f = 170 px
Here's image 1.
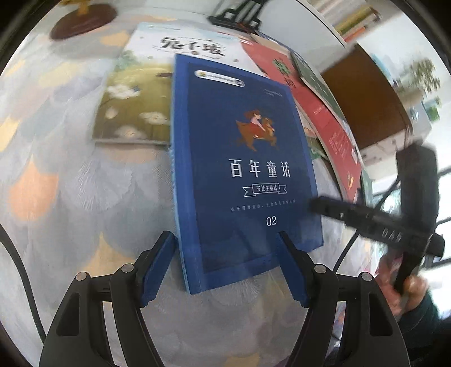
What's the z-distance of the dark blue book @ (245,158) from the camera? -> 150 mm
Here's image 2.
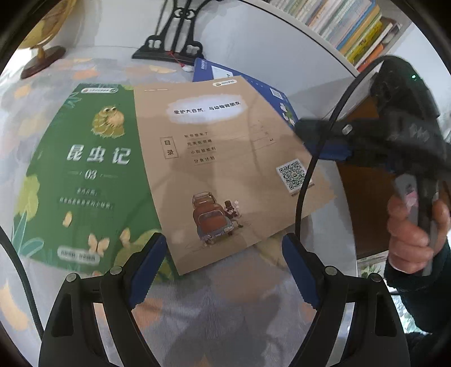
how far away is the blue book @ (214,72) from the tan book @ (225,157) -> 195 mm
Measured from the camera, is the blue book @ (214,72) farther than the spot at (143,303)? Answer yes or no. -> yes
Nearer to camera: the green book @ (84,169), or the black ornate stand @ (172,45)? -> the green book
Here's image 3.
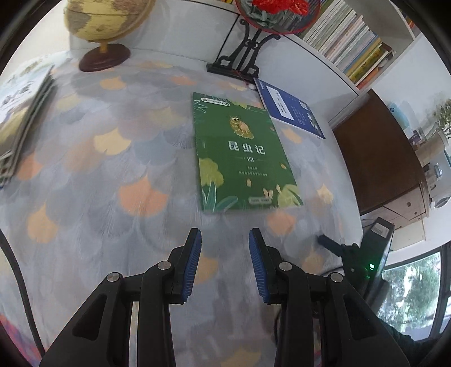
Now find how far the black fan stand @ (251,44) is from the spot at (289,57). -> 124 mm
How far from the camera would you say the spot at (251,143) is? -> 282 mm
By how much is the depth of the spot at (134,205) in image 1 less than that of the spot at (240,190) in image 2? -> 59 mm
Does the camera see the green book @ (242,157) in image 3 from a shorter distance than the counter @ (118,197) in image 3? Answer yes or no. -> no
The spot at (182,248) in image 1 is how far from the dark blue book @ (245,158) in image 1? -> 91 mm
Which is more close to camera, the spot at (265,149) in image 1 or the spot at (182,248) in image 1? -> the spot at (182,248) in image 1
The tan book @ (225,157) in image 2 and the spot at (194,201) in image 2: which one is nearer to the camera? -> the spot at (194,201) in image 2
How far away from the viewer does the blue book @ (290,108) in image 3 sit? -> 414 mm
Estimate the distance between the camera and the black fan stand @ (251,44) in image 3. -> 312 mm
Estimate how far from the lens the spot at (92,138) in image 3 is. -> 180 mm
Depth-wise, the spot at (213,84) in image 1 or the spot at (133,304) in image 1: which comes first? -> the spot at (133,304) in image 1
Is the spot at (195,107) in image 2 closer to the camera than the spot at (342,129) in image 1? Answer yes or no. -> yes
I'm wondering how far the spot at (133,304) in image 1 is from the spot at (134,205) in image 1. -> 72 mm
